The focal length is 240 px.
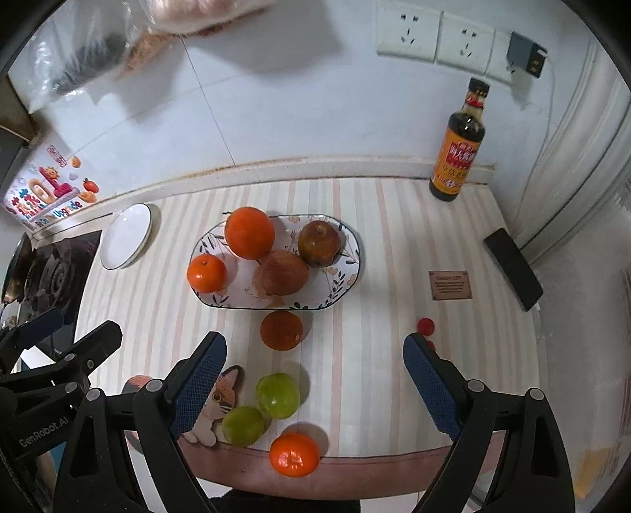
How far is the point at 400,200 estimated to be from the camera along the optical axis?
0.41 m

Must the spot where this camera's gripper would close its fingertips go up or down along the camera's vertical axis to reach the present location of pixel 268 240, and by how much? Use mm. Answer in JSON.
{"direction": "up", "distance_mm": 76}

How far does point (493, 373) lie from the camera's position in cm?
27.3

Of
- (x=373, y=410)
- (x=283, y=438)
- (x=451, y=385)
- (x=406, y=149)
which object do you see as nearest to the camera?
(x=451, y=385)

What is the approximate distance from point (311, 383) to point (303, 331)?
2.92 inches

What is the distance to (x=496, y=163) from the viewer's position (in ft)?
1.23

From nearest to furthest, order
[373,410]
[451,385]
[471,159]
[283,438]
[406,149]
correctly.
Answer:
[451,385] < [283,438] < [373,410] < [471,159] < [406,149]

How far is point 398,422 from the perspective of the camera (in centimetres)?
26.8

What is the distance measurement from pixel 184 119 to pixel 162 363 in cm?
41.6

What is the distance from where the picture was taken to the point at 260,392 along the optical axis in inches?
10.29

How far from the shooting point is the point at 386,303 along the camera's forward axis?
34.1 cm

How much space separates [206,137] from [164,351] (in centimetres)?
38.0

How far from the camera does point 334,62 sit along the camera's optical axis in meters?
0.25

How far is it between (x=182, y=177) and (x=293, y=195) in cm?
25.4

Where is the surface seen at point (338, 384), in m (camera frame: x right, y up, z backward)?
(0.033, -0.156, -0.299)

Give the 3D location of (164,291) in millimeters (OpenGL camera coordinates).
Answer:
(-273, -42, -384)

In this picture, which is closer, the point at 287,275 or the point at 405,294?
the point at 287,275

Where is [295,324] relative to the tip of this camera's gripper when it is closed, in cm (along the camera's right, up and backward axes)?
(-2.4, -3.5, -17.2)

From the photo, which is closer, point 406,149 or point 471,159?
point 471,159

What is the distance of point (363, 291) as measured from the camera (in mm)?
352

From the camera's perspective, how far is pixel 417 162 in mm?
404

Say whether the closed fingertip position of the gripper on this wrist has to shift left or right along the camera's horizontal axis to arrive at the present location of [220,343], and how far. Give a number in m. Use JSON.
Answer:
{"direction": "left", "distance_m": 0.045}

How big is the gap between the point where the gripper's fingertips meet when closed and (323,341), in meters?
0.21

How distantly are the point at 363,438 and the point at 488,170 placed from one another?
543 mm

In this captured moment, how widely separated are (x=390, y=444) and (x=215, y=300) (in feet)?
1.08

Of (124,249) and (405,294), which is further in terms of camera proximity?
(124,249)

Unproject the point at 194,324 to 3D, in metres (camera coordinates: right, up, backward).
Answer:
(-0.193, -0.092, -0.353)
